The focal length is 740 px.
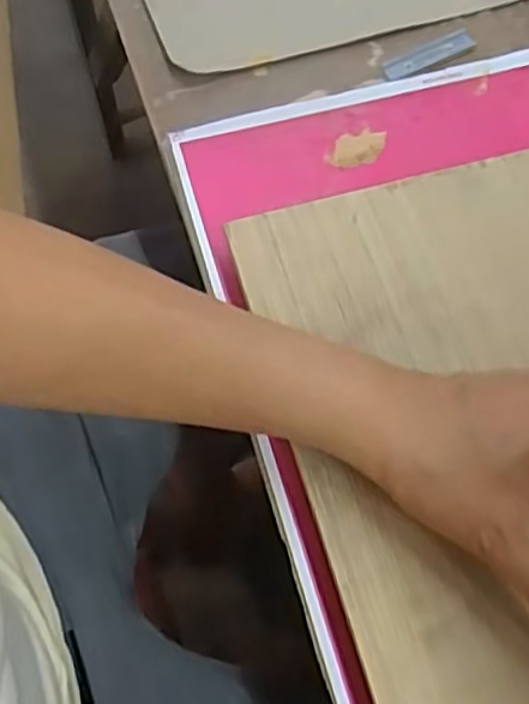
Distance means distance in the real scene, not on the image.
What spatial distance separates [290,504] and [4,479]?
0.215 meters

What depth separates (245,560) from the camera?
1.046 meters

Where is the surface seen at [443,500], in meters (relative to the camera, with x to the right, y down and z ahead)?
(0.079, 0.063, 0.338)

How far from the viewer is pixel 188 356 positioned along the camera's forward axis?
0.338 m

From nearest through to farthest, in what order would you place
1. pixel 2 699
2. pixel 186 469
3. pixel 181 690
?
pixel 2 699 < pixel 181 690 < pixel 186 469

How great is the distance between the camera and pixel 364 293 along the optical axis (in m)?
0.435

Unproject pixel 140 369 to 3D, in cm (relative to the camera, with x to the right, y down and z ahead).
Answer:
(-5.6, 0.6, 34.2)

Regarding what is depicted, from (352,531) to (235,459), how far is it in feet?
2.223

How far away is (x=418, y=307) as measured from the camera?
43.5cm

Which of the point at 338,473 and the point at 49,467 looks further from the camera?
the point at 49,467

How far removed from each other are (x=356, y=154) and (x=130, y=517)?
12.15 inches

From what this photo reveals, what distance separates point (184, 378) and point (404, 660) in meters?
0.171

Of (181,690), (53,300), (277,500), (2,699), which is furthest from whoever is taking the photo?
(181,690)

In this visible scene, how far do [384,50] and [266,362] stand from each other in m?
0.324

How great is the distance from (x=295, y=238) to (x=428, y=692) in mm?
246

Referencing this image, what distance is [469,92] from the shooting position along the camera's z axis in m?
0.521

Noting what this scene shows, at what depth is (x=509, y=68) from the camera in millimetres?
528

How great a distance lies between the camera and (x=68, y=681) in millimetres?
475

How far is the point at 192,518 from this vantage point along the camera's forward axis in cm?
106.9

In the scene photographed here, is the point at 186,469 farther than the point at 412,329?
Yes

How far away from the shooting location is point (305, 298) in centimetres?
43.5

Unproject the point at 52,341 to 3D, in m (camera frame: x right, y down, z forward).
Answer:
(-0.093, -0.006, 0.330)

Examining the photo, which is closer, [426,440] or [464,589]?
[426,440]
